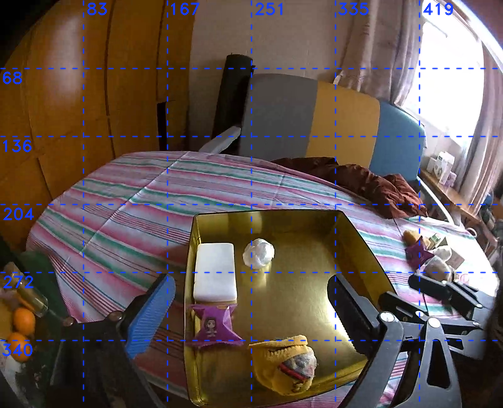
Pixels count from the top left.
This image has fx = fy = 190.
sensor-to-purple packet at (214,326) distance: 18.5 centimetres
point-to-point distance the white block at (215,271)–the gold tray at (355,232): 24.3 centimetres
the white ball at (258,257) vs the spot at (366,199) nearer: The white ball at (258,257)
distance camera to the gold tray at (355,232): 30.3 centimetres
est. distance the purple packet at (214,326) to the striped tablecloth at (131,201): 36.3 centimetres
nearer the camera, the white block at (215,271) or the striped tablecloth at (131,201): The white block
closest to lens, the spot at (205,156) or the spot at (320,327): The spot at (320,327)
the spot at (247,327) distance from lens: 22.2 centimetres
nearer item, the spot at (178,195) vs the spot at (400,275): The spot at (400,275)
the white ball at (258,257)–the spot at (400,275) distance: 30.0 centimetres
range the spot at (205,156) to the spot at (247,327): 54.9 centimetres
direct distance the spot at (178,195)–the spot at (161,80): 92.1 centimetres
